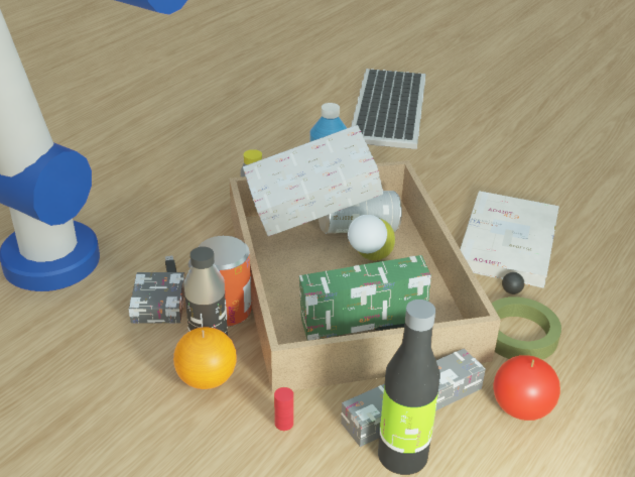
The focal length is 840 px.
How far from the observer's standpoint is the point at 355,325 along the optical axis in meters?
1.154

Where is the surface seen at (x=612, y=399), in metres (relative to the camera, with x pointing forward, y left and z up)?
(1.082, -0.379, -0.207)

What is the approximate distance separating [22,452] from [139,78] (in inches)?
39.09

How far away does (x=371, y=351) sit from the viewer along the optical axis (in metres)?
1.072

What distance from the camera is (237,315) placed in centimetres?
116.6

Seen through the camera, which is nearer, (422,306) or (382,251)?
(422,306)

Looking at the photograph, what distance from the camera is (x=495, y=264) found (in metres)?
1.265

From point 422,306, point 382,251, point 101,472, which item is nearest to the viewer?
point 422,306

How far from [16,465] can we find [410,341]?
1.594ft

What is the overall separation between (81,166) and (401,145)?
631 mm

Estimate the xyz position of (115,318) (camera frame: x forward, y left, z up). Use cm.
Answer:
(118.8, 28.5, -11.2)

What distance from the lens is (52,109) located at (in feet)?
5.493

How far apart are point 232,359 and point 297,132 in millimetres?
666

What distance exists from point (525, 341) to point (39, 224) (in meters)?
0.693

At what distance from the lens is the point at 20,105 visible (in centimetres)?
107.4

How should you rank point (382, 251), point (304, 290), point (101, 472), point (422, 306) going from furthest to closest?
point (382, 251) > point (304, 290) > point (101, 472) > point (422, 306)

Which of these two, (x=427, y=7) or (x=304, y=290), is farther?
(x=427, y=7)

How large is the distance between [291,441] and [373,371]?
148 mm

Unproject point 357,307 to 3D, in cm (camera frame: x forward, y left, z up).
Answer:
(113.1, -5.3, -9.2)

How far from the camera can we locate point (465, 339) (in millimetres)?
1096

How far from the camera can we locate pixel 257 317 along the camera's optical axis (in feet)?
3.785

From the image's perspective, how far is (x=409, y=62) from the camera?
1883mm
